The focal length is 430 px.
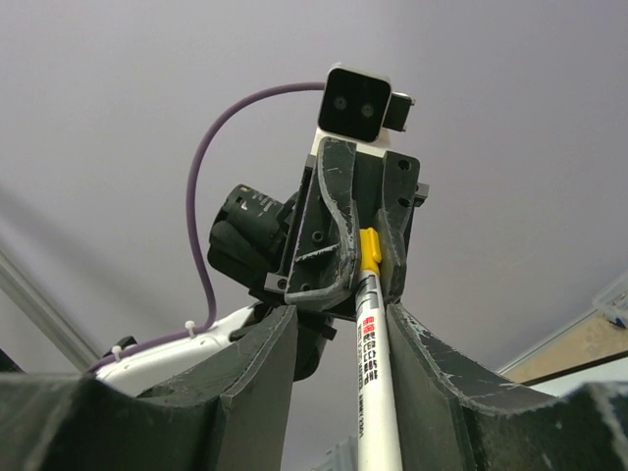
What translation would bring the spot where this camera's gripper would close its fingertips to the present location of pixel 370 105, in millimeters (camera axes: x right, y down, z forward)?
(28, -112, 126)

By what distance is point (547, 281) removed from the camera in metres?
0.719

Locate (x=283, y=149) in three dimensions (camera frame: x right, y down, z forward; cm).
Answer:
(-4.7, -13.3, 66.8)

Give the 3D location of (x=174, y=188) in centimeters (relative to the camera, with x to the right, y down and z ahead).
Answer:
(-21.6, -7.2, 68.0)

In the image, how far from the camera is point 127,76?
645 mm

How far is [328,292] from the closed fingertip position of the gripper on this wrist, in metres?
0.030

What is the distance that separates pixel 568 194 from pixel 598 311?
20.1 cm

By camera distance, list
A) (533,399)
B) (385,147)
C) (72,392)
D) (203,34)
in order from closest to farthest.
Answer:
(72,392)
(533,399)
(385,147)
(203,34)

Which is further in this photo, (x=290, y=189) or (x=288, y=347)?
(x=290, y=189)

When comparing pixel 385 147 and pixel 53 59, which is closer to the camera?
pixel 385 147

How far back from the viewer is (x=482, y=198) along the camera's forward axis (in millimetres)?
689

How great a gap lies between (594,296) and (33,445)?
83.2cm

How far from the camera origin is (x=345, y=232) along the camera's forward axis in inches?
7.20

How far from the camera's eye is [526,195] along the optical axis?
688mm

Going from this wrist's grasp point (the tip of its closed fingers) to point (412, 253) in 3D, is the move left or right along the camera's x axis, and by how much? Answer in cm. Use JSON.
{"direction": "right", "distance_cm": 15.8}

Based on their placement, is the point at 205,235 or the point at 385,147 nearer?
the point at 385,147

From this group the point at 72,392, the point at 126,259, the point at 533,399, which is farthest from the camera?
the point at 126,259

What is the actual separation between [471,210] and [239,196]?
0.476 metres

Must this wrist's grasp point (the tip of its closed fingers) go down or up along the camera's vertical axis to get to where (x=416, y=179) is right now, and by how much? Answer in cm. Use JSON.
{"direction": "up", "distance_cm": 6.1}

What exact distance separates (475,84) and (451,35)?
0.269ft

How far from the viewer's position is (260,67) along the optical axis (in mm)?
643

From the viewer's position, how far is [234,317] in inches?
15.54

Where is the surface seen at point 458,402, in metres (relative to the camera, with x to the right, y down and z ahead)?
(0.022, 0.025, 0.063)

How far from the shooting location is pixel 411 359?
0.303 feet

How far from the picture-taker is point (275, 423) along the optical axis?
10.3 cm

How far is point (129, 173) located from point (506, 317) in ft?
2.214

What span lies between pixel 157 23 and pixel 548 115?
0.613 m
